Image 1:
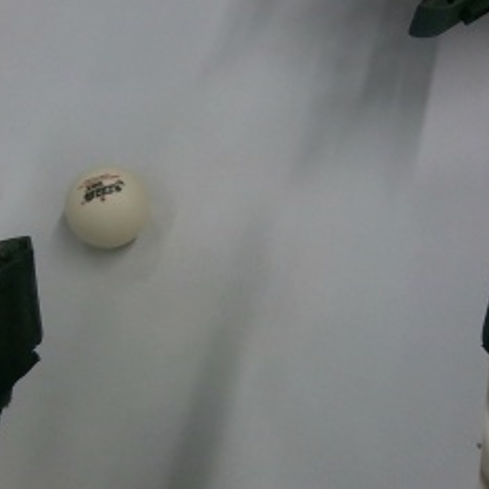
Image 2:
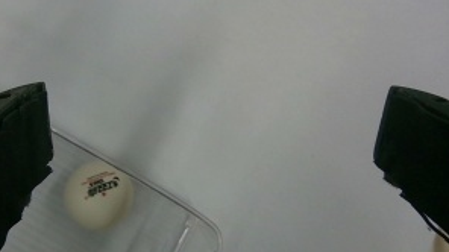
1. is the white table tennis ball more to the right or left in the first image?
Left.
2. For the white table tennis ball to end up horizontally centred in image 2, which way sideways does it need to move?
Right.
